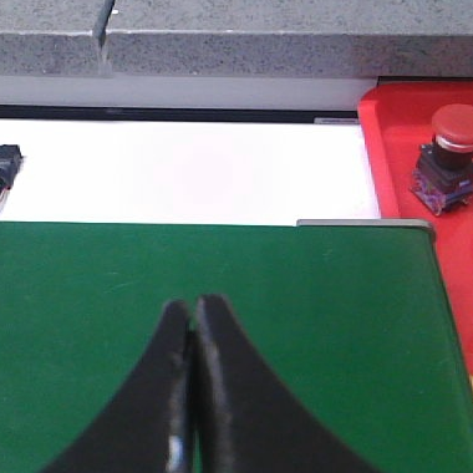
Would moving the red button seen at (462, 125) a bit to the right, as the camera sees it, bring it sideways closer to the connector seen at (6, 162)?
No

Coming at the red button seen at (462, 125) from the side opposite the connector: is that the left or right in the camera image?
Right

